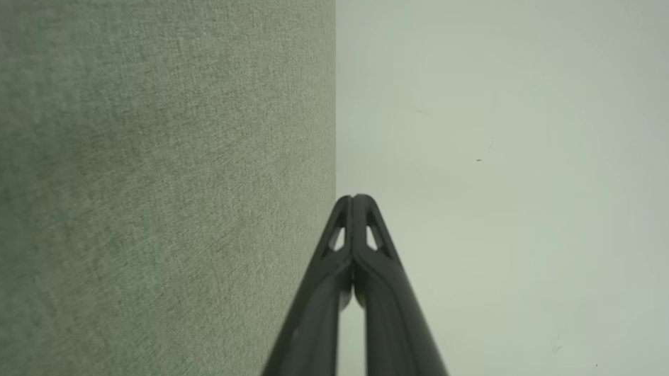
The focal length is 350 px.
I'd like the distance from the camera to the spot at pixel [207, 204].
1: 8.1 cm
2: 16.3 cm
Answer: 2
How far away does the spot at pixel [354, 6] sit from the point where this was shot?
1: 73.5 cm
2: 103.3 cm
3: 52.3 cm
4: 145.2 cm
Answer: 3
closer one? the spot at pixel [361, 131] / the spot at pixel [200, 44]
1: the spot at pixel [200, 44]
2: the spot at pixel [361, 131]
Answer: 1
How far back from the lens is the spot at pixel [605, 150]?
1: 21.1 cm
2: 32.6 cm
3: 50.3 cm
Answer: 3
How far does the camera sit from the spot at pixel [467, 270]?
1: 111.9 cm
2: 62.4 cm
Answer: 2
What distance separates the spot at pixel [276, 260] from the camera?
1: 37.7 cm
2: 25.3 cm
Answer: 2
